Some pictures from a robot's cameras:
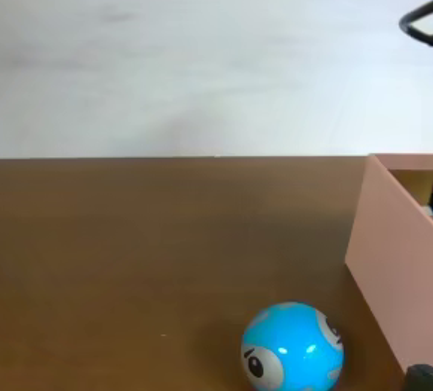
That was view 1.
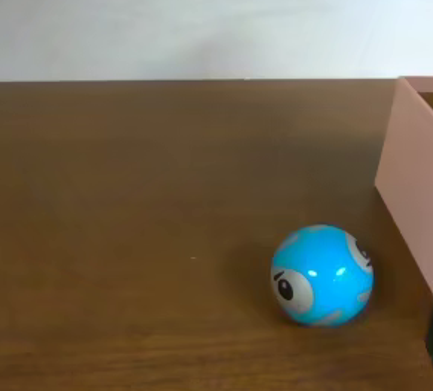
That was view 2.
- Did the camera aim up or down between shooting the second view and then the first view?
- up
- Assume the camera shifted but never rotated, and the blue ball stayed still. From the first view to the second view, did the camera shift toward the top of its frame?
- no
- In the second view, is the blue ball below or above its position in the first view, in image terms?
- above
